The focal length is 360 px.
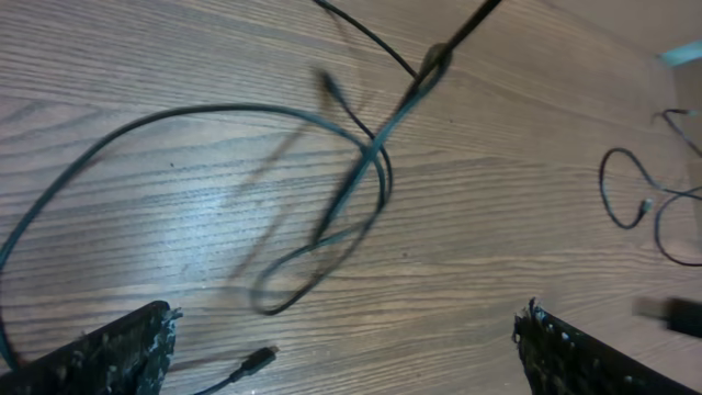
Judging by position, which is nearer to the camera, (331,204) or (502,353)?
(331,204)

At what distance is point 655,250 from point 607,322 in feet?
0.691

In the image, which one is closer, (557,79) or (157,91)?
(157,91)

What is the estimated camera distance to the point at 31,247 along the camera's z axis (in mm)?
212

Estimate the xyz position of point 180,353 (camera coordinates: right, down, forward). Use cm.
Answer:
(-11.8, 10.7, 24.4)

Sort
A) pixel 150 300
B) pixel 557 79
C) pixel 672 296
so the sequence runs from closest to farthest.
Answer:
pixel 150 300 → pixel 557 79 → pixel 672 296

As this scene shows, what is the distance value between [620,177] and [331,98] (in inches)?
21.04

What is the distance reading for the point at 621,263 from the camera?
0.551 metres

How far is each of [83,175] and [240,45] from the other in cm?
15.2

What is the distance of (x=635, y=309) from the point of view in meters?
0.556

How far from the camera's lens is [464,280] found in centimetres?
38.3

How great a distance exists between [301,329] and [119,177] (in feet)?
0.572

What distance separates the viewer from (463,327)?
37.4 centimetres

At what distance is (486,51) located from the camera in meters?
0.453

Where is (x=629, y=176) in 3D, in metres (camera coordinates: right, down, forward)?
(0.473, -0.038, 0.603)

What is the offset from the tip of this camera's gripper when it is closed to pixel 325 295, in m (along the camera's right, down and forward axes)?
(-0.022, 0.049, 0.206)

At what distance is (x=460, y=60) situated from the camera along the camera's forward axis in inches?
16.74

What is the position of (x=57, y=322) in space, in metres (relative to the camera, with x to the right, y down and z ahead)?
(-0.179, 0.075, 0.214)

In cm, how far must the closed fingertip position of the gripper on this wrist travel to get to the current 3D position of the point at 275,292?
20.0

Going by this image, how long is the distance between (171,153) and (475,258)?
318mm

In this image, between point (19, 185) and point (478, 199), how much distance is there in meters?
0.399

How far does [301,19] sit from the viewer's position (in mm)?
324

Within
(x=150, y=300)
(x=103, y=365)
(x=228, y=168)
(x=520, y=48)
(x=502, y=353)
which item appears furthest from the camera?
(x=520, y=48)

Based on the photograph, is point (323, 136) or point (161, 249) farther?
point (323, 136)

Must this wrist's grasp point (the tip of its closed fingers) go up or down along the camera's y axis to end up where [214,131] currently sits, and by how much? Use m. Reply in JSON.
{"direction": "up", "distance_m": 0.085}

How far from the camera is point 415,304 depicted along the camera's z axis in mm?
347

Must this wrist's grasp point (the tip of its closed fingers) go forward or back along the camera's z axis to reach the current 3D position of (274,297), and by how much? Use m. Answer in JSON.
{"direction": "forward", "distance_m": 0.185}
